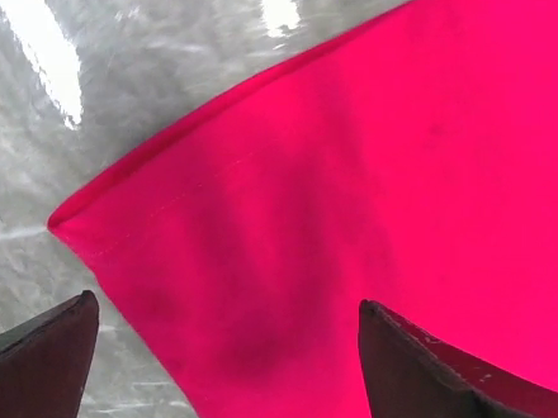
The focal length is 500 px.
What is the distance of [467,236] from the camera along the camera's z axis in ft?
0.67

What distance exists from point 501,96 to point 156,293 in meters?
0.15

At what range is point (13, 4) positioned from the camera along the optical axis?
0.15 meters

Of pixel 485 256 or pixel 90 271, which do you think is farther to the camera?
pixel 485 256

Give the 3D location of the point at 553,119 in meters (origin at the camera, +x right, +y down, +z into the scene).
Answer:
(0.100, -0.032, 0.190)

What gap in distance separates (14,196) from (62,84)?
44 millimetres

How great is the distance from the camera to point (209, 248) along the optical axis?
7.40 inches

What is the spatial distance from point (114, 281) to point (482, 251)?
148 mm

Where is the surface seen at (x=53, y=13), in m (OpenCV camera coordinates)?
(-0.070, -0.061, 0.153)

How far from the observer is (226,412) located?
21.7 centimetres

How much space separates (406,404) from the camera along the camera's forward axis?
0.10m

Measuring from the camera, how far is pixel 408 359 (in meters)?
0.10

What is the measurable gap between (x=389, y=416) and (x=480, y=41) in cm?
12.9

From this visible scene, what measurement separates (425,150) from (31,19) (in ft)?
0.46

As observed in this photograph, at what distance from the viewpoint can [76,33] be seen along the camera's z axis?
0.16 meters

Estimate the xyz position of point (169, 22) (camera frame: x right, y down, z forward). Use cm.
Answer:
(-3.5, -5.9, 16.0)

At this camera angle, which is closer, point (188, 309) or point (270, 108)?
point (270, 108)

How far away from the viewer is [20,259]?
0.585ft

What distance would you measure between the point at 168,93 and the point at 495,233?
0.453 ft

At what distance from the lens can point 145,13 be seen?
0.517ft

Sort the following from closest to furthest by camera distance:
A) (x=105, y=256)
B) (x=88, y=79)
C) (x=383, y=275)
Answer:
1. (x=88, y=79)
2. (x=105, y=256)
3. (x=383, y=275)

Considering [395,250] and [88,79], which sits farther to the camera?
[395,250]

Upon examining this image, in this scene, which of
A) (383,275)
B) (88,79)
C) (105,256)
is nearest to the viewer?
(88,79)
